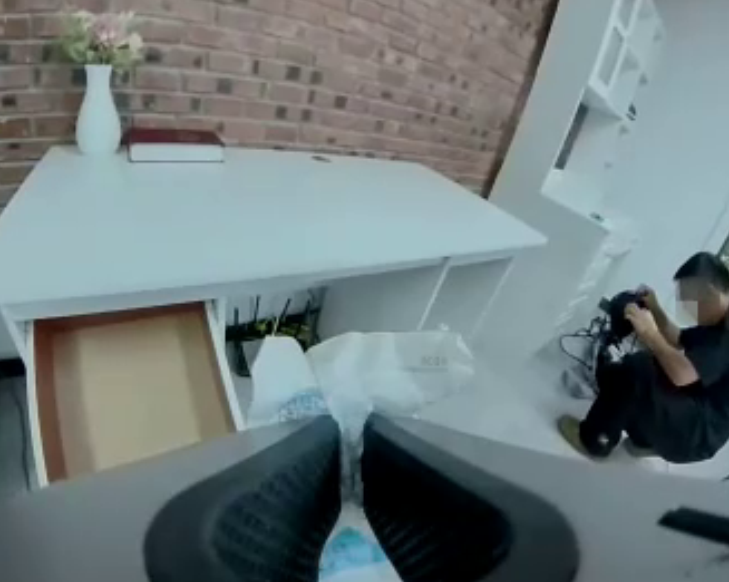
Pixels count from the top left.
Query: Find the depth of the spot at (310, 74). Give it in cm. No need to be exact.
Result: 93 cm
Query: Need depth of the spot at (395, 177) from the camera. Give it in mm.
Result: 1104 mm
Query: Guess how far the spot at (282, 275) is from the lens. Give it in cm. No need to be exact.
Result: 50 cm
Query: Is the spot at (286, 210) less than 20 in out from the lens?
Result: no
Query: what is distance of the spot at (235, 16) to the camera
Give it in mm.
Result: 703 mm
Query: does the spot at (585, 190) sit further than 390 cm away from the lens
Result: no
